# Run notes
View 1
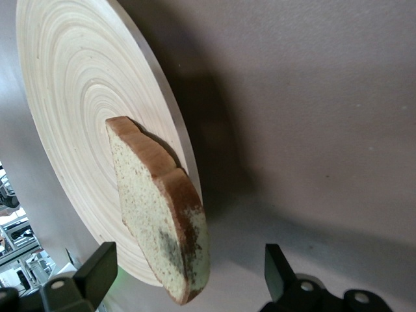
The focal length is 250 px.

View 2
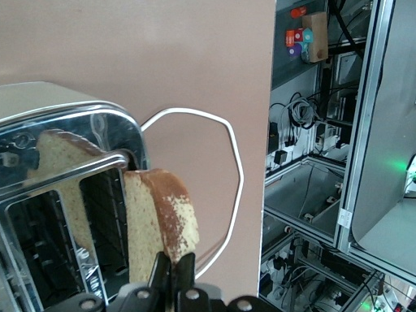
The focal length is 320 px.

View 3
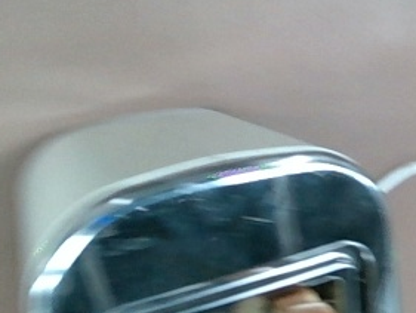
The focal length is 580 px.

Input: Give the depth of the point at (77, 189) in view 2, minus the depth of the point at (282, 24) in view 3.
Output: -159 mm
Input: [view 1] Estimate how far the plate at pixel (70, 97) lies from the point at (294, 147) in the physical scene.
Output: 250 mm
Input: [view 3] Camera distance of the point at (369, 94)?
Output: 436 mm
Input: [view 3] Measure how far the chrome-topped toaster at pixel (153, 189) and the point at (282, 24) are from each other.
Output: 229 mm
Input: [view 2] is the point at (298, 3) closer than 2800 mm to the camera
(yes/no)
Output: Yes
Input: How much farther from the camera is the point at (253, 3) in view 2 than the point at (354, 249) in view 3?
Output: 323 mm
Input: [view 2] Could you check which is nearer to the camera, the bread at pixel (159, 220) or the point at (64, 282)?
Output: The bread at pixel (159, 220)
